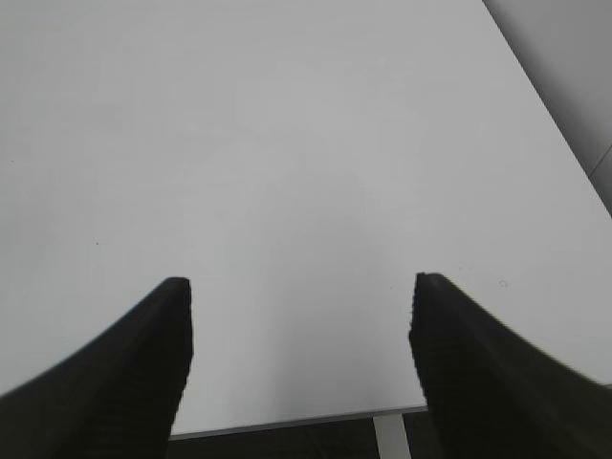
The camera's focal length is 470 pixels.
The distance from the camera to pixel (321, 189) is 44cm.
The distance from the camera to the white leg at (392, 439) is 32cm.
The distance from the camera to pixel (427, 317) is 11cm.
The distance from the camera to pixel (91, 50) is 56cm.
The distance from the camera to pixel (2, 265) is 39cm.
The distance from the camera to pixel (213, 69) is 54cm.
